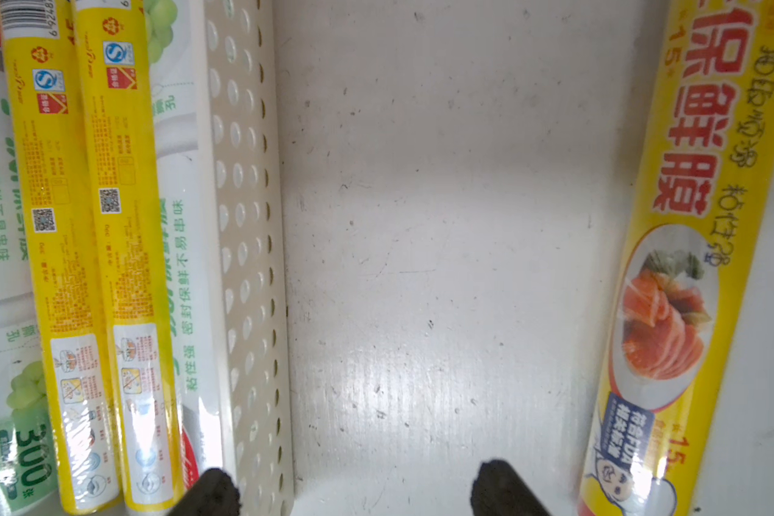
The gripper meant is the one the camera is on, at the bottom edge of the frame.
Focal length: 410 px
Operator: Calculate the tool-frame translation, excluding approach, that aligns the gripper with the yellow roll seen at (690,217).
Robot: 122 millimeters to the right, then 35 millimeters up.
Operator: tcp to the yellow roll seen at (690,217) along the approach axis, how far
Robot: 80 millimeters.
